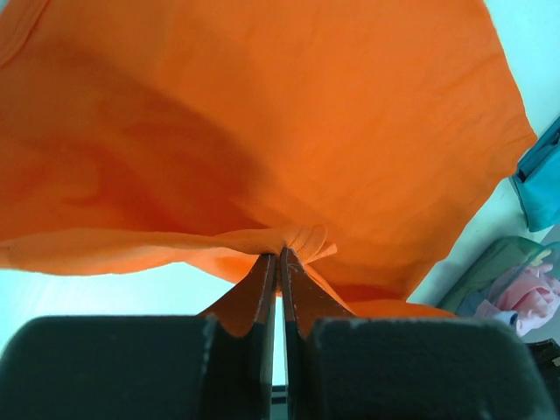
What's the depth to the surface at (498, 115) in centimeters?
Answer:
42.0
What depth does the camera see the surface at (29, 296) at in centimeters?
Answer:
26.6
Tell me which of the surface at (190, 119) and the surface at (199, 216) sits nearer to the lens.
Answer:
surface at (190, 119)
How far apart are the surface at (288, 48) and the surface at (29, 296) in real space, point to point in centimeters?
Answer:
27.7
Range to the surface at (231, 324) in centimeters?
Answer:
7.0
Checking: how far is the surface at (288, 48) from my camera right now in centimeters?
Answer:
26.0
